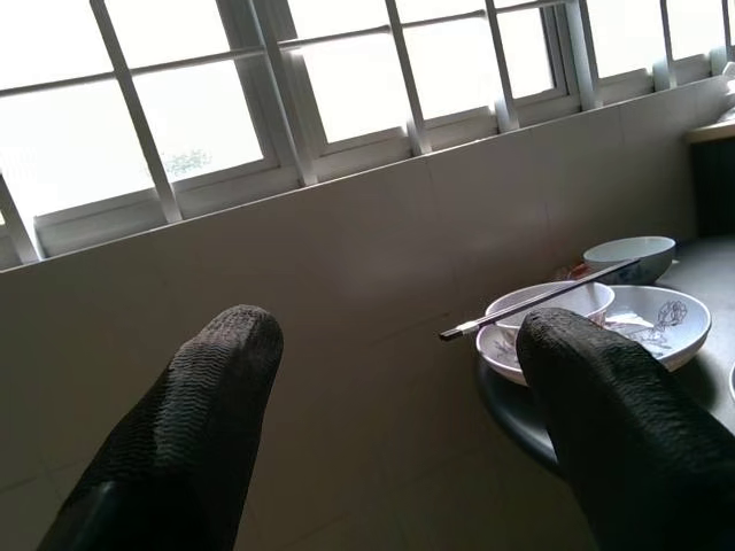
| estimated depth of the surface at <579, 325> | 8.7 cm. |
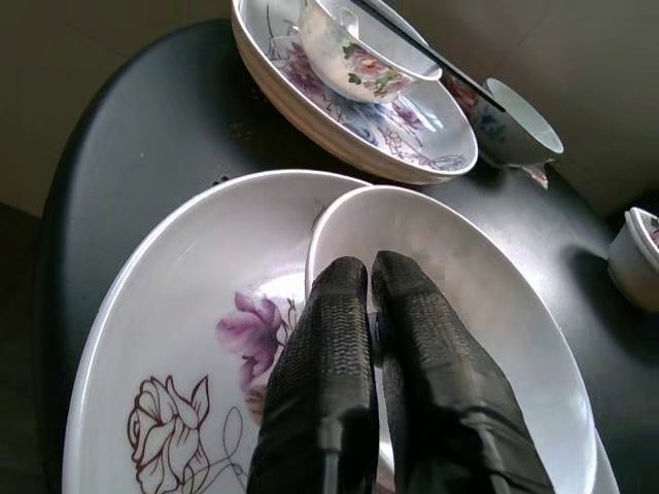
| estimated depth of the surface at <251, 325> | 16.4 cm. |
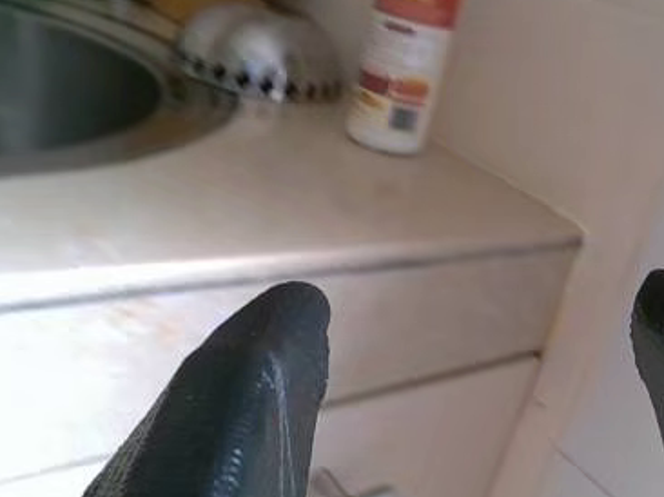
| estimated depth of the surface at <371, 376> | 34.7 cm. |
